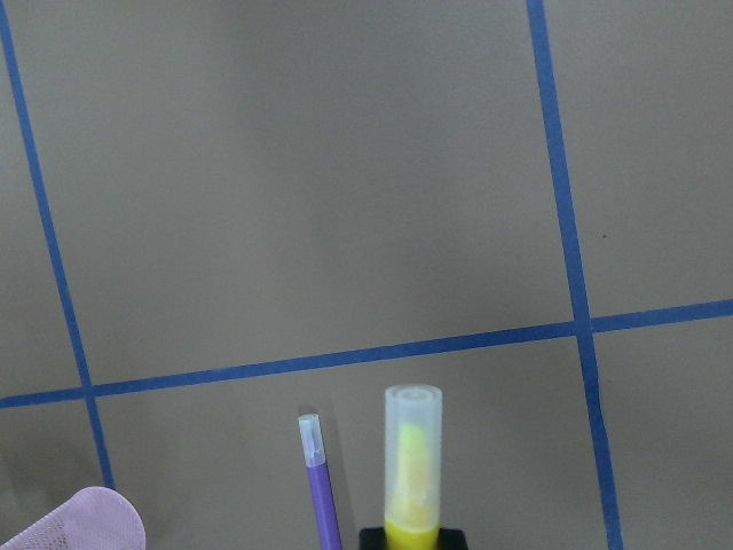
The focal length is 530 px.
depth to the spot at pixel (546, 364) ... 358 mm
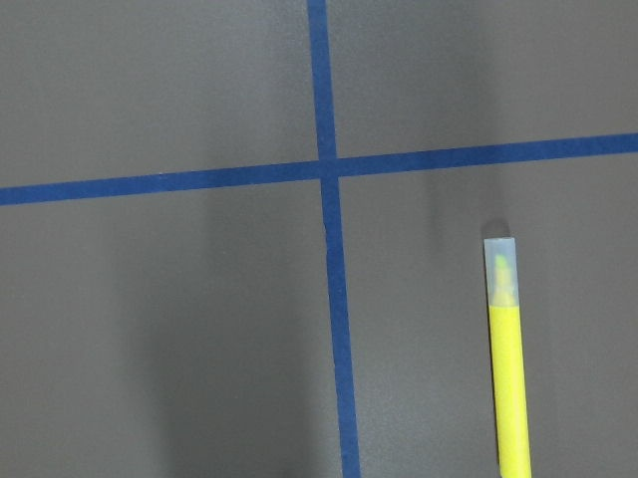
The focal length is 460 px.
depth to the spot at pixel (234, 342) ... 262 mm
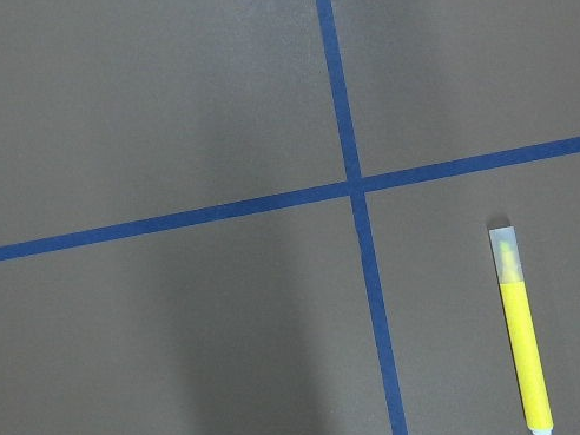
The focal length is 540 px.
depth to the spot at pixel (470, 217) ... 356 mm
